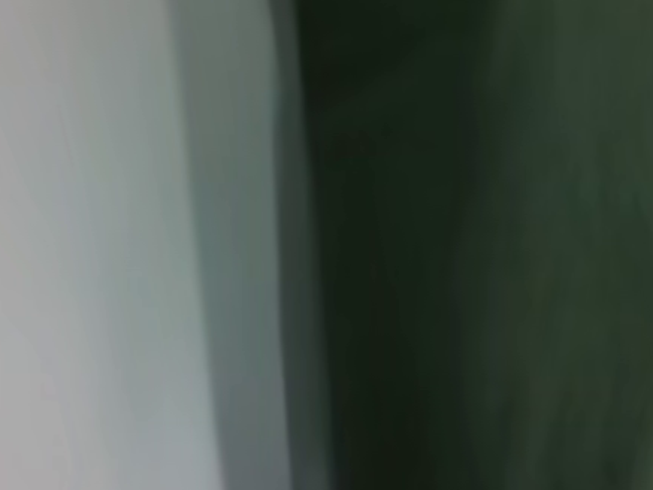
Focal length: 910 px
Could you tell me how far apart point (305, 435) and point (97, 100) really are? I need it in cm. Roughly is fine.

8 cm.

What is the depth value of point (305, 435)? I need it in cm. Roughly is fine.

20 cm.

Which is farther out, point (97, 100) or point (287, 344)?

Point (287, 344).

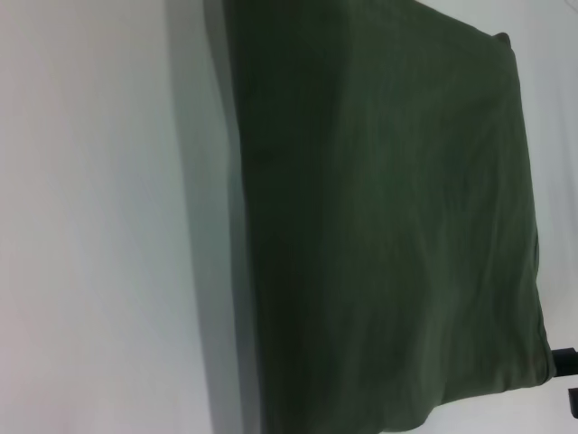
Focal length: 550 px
Could you tell me how far apart point (54, 126) and point (567, 129) really are? I need it in cm. Roughly is fine.

58 cm.

What is the depth value of point (311, 361)? I need it in cm. Roughly is fine.

23 cm.

Which is farther out, point (54, 126) or point (567, 129)?

Point (567, 129).

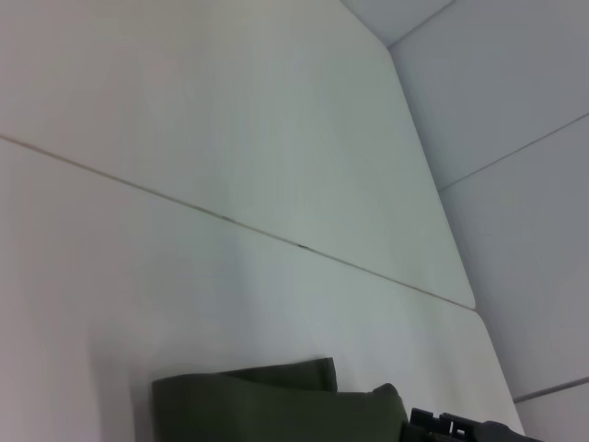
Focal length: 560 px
Could you tell me how far apart point (133, 238) and point (105, 308) really are? I need it in cm. Roughly is fine.

6 cm.

What is the depth value of point (275, 294)? I need it in cm. Roughly is fine.

49 cm.

Which is farther out, point (53, 92) or point (66, 326)?

Point (53, 92).

